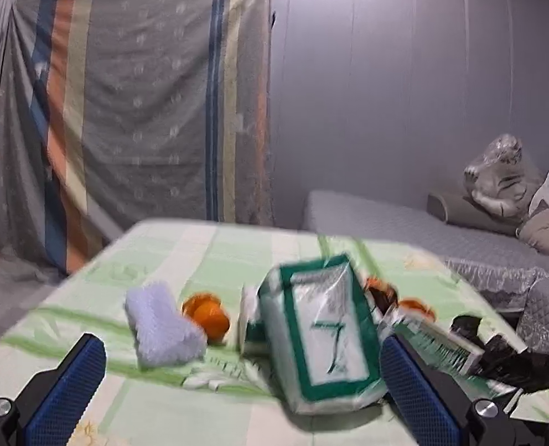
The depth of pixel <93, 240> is 156cm.
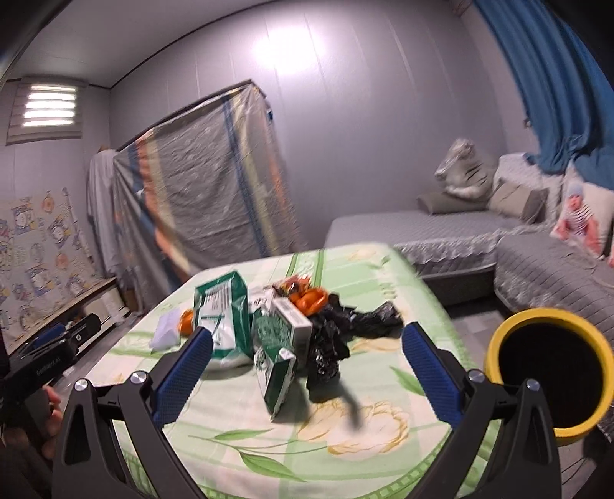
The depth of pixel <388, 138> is 174cm.
